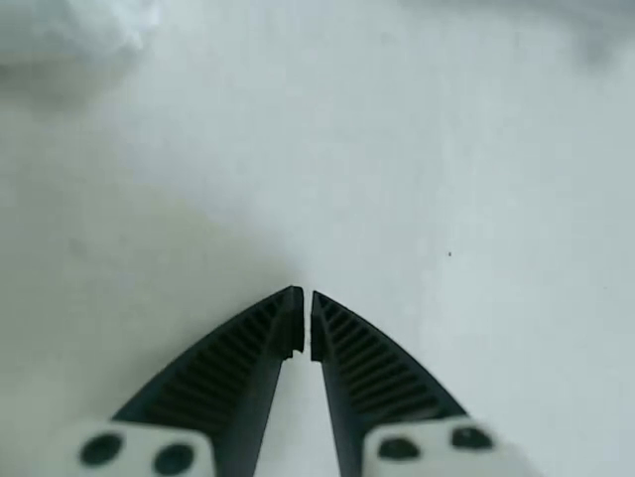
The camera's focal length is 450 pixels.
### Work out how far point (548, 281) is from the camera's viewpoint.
0.140 metres.

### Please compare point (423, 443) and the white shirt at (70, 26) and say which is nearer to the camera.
Point (423, 443).

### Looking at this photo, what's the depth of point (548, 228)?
0.139 metres.

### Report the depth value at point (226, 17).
0.120 metres.

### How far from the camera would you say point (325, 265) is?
0.128 metres.

